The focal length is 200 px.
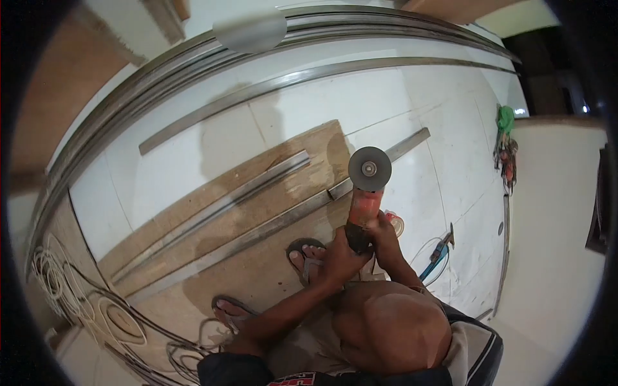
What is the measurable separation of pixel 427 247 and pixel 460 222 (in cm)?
22.1

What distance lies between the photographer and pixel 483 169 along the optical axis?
700 mm

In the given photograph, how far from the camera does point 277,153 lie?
484 millimetres

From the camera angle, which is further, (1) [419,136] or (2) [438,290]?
(2) [438,290]

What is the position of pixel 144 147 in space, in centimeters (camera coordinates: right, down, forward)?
(-45.5, -12.6, 38.5)

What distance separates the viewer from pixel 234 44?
0.349m

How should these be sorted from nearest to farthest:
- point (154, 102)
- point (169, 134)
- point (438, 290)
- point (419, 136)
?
point (154, 102), point (169, 134), point (419, 136), point (438, 290)

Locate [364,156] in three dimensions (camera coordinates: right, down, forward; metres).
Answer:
(0.102, -0.074, 0.369)

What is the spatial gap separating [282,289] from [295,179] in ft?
1.094

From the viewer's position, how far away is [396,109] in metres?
0.554

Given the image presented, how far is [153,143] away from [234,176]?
259 mm

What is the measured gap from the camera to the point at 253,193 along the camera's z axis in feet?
1.558

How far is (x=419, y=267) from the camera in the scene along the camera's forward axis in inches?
26.20

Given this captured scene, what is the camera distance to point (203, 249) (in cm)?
46.4

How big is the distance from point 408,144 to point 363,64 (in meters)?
0.295

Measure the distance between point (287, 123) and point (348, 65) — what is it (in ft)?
0.890

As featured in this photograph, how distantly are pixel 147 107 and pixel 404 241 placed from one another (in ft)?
2.871

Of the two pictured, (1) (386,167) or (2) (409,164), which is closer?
(1) (386,167)

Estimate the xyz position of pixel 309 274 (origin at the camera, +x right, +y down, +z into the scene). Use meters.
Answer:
(-0.006, 0.214, 0.500)

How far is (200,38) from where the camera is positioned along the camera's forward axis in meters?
0.307

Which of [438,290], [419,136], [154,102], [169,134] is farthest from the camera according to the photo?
[438,290]

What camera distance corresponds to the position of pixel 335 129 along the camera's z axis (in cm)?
51.0

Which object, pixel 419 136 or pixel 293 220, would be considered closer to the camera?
pixel 293 220
